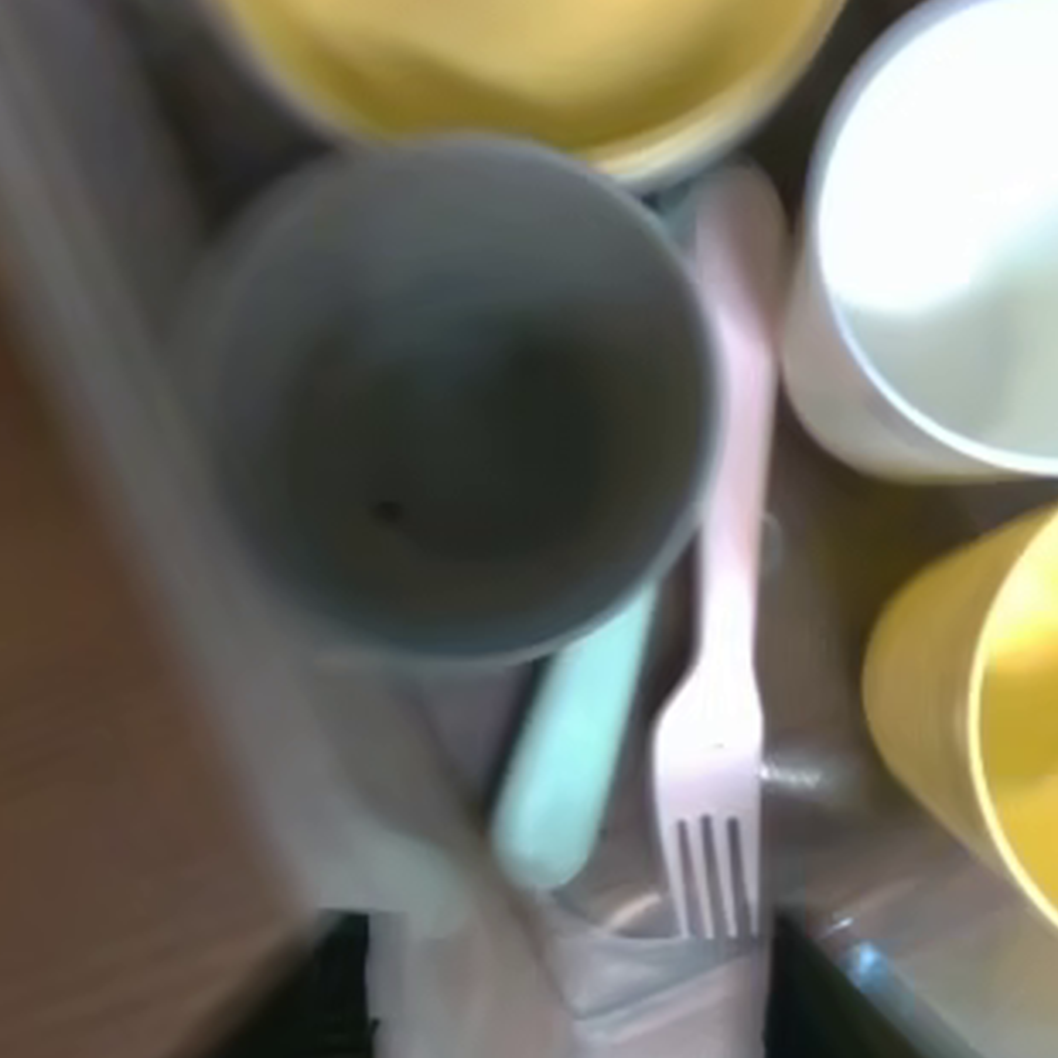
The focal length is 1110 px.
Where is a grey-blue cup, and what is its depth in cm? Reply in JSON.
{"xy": [452, 325], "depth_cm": 19.1}
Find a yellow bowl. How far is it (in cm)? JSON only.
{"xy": [612, 56], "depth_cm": 20.5}
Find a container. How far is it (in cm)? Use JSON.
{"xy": [110, 131], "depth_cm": 24.9}
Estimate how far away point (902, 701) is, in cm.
20.6
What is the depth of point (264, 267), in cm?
15.6
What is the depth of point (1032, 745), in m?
0.240
